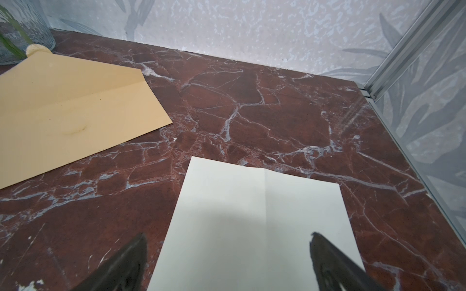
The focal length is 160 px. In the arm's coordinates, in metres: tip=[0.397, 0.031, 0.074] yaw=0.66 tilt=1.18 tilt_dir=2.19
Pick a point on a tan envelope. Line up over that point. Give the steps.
Tan envelope: at (70, 110)
Going straight down, the gripper lands at: (221, 259)
Gap right in the picture ≈ -0.217 m
Gap up in the picture ≈ 0.158 m
Picture right, in the arm's axes = (cos(yaw), sin(yaw)) = (cos(0.66), sin(0.66)) = (0.790, 0.613)
Picture up, in the arm's axes = (-sin(yaw), cos(yaw)) = (-0.613, 0.790)
Move = gap right × picture right + gap up × picture up = -0.217 × (0.790, 0.613) + 0.158 × (-0.613, 0.790) = (-0.268, -0.008) m
Goal = tip + move = (0.397, 0.031) + (-0.268, -0.008) = (0.129, 0.023) m
Distance to move = √((-0.268)² + (-0.008)²) = 0.268 m
Lined up before the move (within 0.02 m)? 0.268 ≥ 0.02, so no
